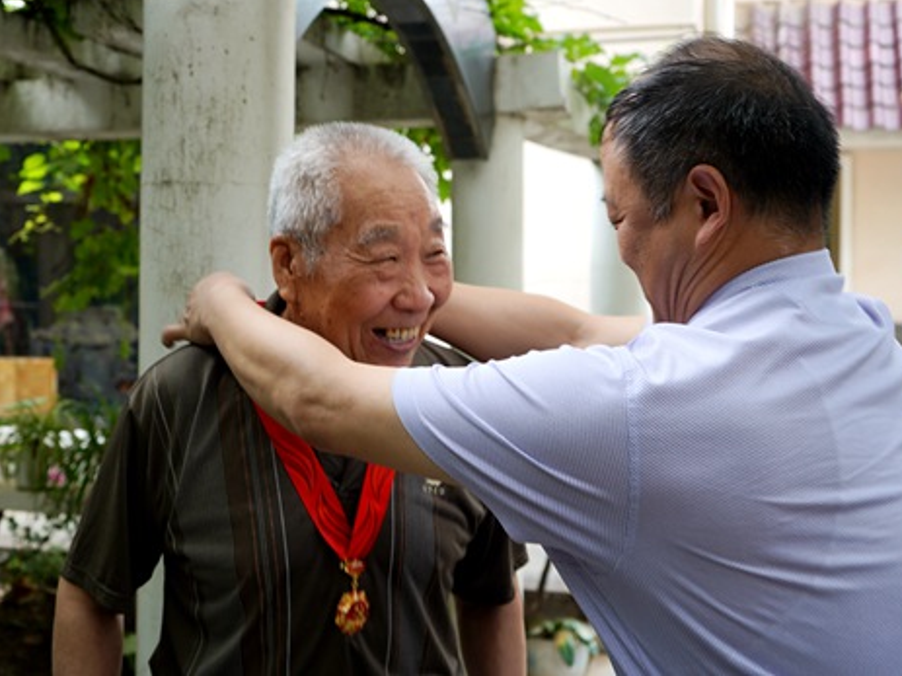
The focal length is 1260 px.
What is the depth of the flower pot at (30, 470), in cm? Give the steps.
Endpoints: (32, 444), (32, 491)
Actual size ≈ 22.9 cm
Apparent size = 491 − 444 = 47 px
Depth = focal length × actual size / apparent size = 1260 × 22.9 / 47 = 613.9 cm
